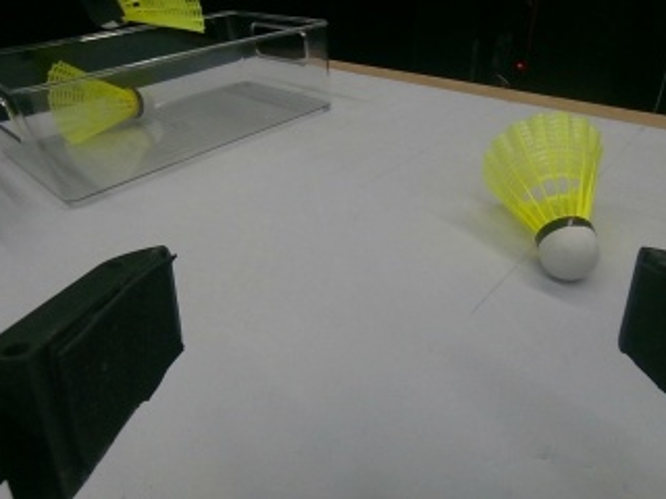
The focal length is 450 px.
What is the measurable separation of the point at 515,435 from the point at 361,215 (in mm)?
158

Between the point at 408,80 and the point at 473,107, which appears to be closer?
the point at 473,107

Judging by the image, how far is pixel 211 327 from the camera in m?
0.206

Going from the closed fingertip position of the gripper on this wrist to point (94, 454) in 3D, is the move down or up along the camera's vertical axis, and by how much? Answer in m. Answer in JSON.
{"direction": "down", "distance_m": 0.022}

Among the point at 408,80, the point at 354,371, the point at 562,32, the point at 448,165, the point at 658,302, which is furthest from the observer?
the point at 562,32

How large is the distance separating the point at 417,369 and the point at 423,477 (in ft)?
0.143

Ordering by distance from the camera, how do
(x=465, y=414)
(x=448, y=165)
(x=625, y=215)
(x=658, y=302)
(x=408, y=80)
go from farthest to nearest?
1. (x=408, y=80)
2. (x=448, y=165)
3. (x=625, y=215)
4. (x=465, y=414)
5. (x=658, y=302)

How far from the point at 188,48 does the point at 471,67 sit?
4.452 ft

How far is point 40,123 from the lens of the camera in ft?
0.909

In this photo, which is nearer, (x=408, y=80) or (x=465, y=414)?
(x=465, y=414)

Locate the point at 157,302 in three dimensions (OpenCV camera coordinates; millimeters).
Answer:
(-31, 9, 81)

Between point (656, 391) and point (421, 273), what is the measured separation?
0.355 ft

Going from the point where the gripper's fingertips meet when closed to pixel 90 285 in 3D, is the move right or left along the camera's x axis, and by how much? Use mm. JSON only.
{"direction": "left", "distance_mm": 54}

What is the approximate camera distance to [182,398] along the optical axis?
0.578 feet

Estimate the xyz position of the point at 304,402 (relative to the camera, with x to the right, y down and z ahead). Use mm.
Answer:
(-10, 57, 170)

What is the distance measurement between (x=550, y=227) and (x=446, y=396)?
0.321 feet

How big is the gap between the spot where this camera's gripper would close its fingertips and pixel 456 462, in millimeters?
76

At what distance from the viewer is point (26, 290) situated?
0.241m

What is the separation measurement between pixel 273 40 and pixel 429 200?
192 millimetres

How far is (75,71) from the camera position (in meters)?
0.397

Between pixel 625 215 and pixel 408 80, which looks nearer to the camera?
pixel 625 215

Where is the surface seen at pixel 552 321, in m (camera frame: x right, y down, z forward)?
(0.096, 0.031, 0.192)

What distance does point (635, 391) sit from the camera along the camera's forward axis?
0.524 ft

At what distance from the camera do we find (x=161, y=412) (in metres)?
0.172

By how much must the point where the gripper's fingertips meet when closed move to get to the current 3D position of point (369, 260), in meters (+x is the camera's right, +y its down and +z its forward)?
(0.004, -0.001, 0.126)

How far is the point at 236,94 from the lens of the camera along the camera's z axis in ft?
1.192

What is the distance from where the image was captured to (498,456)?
0.145 m
